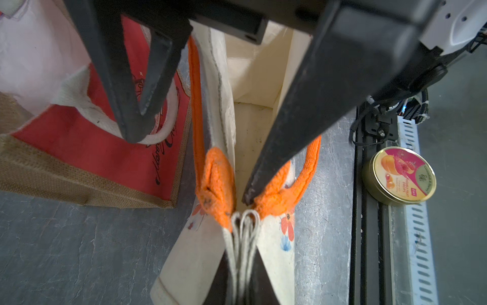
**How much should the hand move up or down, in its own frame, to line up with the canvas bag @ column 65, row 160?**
The gripper should go 20 mm up.

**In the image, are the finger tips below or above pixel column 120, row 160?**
The finger tips appear below pixel column 120, row 160 in the image.

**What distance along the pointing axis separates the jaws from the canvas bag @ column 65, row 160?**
I'd say 61 mm.

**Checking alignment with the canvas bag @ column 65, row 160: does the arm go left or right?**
That's left.

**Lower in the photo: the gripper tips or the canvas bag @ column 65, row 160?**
In the photo, the gripper tips appear lower than the canvas bag @ column 65, row 160.

